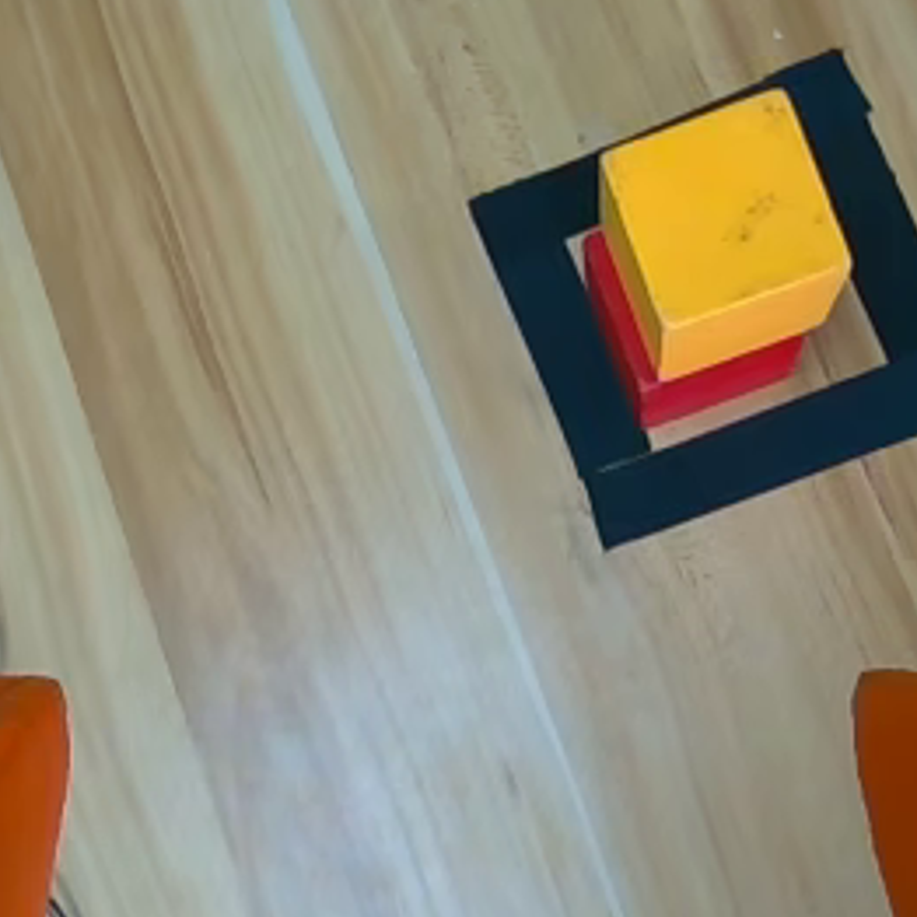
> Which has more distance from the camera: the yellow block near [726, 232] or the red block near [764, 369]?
For the red block near [764, 369] versus the yellow block near [726, 232], the deeper object is the red block.
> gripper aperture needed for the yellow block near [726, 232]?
For the yellow block near [726, 232], the width is 4.3 cm.
